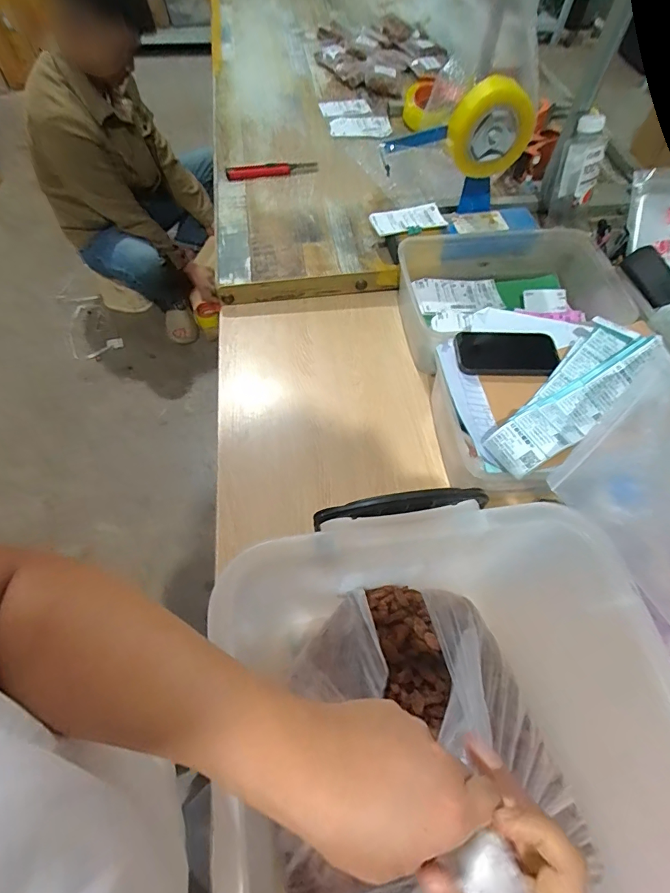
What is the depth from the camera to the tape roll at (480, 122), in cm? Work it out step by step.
Opposite edges: (491, 75), (491, 177)
True size parallel to the image plane ≈ 16.5 cm
Apparent size = 177 - 75 = 102 px
Focal length ≈ 430 px
Distance from the camera = focal length · true size / apparent size = 430 · 16.5 / 102 = 69.6 cm
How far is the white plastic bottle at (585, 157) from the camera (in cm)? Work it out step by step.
Opposite edges: (599, 112), (571, 204)
True size parallel to the image plane ≈ 17.1 cm
Apparent size = √((599 - 571)² + (204 - 112)²) = 96 px
Distance from the camera = focal length · true size / apparent size = 430 · 17.1 / 96 = 76.6 cm
